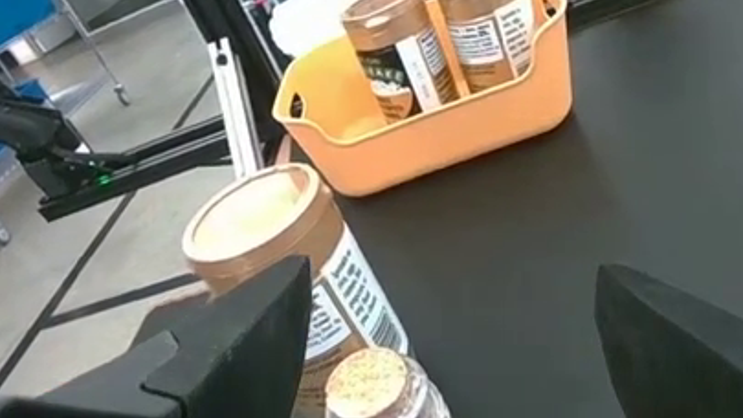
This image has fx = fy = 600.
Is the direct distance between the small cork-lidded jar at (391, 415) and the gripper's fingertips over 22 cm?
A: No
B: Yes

A

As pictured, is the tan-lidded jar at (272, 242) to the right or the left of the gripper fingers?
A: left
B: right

A

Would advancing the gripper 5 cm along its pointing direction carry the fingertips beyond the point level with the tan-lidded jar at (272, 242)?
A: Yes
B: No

B

